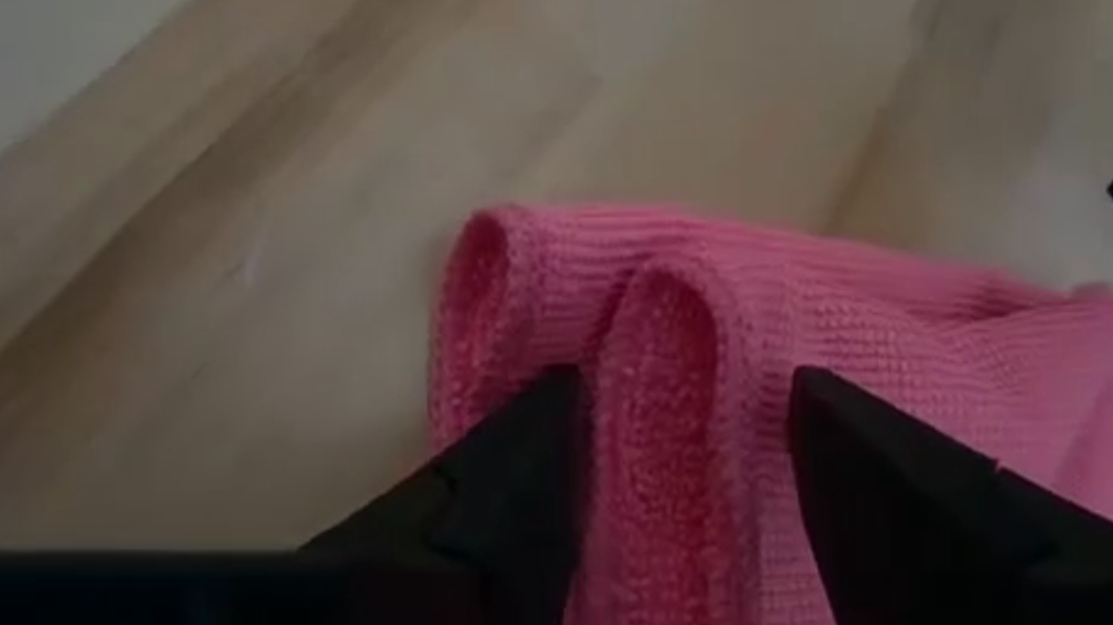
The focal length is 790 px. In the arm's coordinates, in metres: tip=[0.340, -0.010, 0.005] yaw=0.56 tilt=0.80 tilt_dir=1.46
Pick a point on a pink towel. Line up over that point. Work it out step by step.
Pink towel: at (672, 355)
Going straight down, the gripper lands at: (702, 412)
Gap right in the picture ≈ -0.007 m
Gap up in the picture ≈ 0.007 m
Picture right, in the arm's axes = (cos(yaw), sin(yaw)) = (cos(0.56), sin(0.56)) = (0.847, 0.531)
Picture up, in the arm's axes = (-sin(yaw), cos(yaw)) = (-0.531, 0.847)
Move = gap right · picture right + gap up · picture up = -0.007 · (0.847, 0.531) + 0.007 · (-0.531, 0.847) = (-0.010, 0.002) m
New position = tip + move = (0.340, -0.010) + (-0.010, 0.002) = (0.330, -0.008) m
Distance to move = √((-0.010)² + 0.002²) = 0.010 m
Lined up before moving (within 0.02 m)? 0.010 < 0.02, so yes
